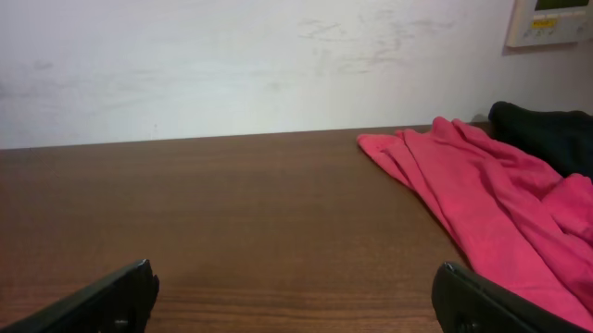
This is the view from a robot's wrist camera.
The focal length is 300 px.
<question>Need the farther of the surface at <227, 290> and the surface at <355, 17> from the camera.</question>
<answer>That's the surface at <355, 17>.</answer>
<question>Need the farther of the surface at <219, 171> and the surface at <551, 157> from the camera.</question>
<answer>The surface at <219, 171> is deeper.</answer>
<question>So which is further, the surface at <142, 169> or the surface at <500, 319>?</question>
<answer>The surface at <142, 169>, I'd say.</answer>
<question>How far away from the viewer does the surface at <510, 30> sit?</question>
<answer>It's 20.3 inches away.</answer>
